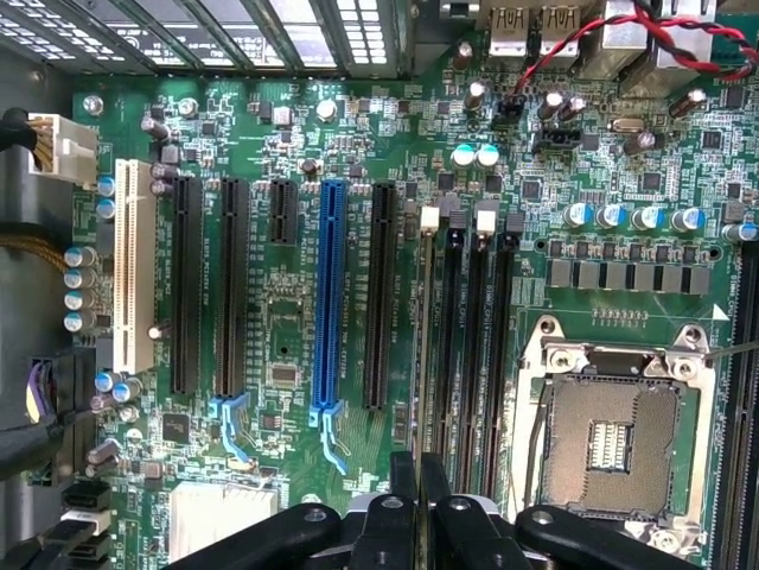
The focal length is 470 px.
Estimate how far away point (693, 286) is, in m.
0.178
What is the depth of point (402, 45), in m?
0.161
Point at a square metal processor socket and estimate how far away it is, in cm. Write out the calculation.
Position in the image: (617, 434)
Edge pixels: (604, 516), (616, 378)
Apparent size = √((616 − 604)² + (516 − 378)²) = 139 px
Actual size ≈ 5.7 cm
Depth = focal length × actual size ÷ apparent size = 470 × 5.7 ÷ 139 = 19.3 cm
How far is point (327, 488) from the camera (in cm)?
20.1
